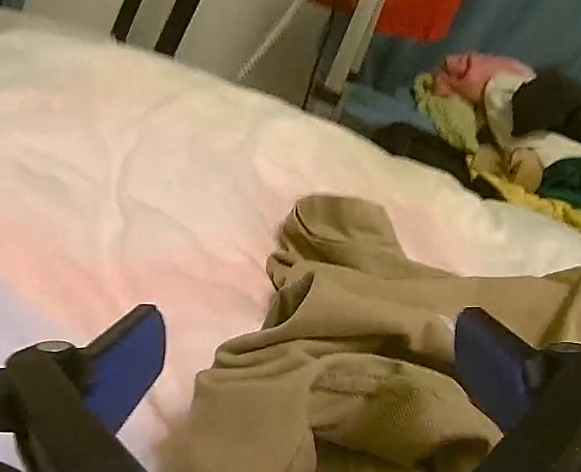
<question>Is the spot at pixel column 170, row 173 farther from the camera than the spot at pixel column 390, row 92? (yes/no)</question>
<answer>no</answer>
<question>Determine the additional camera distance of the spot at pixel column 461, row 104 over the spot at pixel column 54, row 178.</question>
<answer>approximately 90.3 centimeters</answer>
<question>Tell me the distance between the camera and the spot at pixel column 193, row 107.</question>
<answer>approximately 51.8 centimeters</answer>
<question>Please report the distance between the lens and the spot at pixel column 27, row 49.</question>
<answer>approximately 51.0 centimeters</answer>
